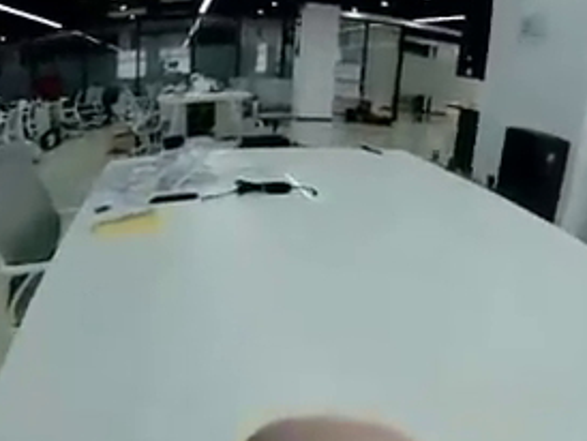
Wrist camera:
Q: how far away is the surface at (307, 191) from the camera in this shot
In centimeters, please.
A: 119
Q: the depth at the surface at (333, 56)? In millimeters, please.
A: 6491
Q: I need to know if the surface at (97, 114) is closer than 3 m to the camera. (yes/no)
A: No
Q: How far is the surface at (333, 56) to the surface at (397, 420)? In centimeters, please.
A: 666
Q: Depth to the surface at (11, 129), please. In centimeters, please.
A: 562
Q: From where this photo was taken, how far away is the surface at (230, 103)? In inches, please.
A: 224
